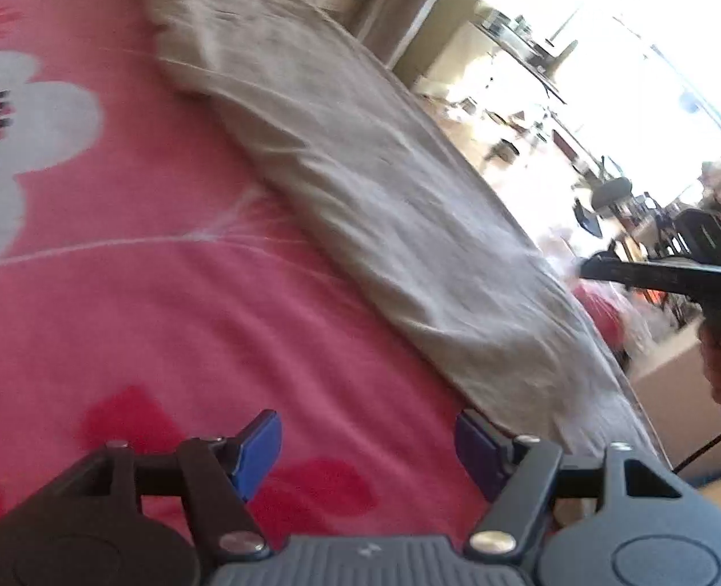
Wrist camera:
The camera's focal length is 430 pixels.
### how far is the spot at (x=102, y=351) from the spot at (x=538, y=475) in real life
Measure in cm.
16.9 centimetres

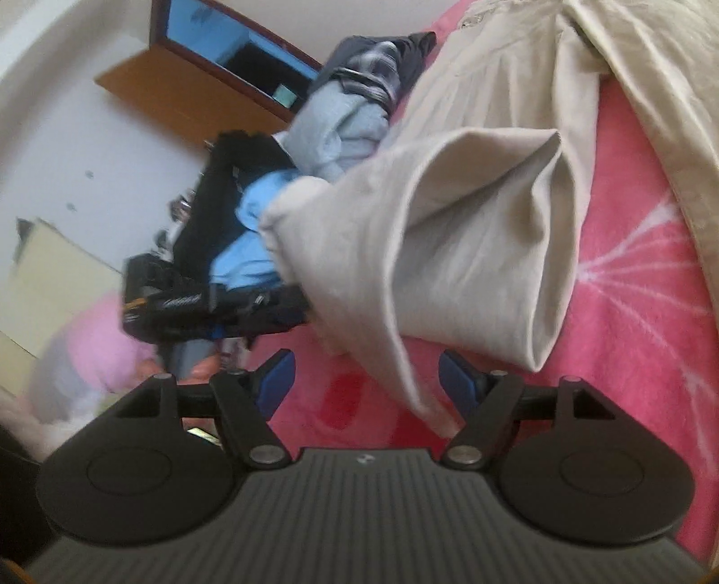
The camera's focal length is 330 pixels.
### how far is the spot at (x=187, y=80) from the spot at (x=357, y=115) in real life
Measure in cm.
280.7 centimetres

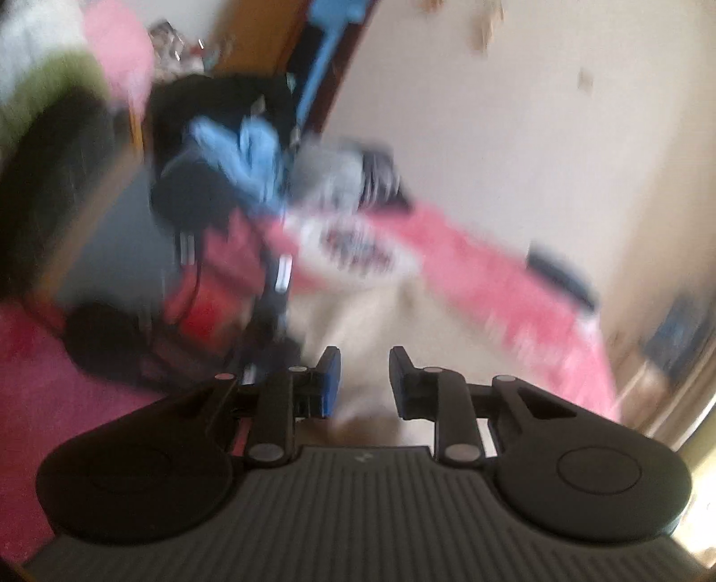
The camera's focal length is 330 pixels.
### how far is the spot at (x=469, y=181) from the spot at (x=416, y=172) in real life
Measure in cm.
35.4 centimetres

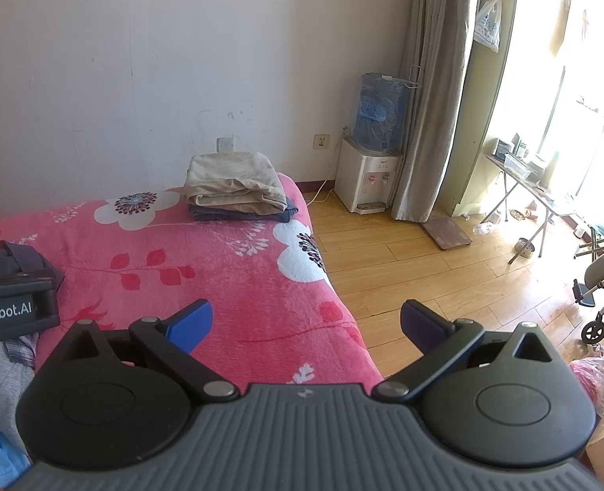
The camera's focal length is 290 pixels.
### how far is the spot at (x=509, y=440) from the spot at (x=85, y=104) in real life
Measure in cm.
169.0 centimetres

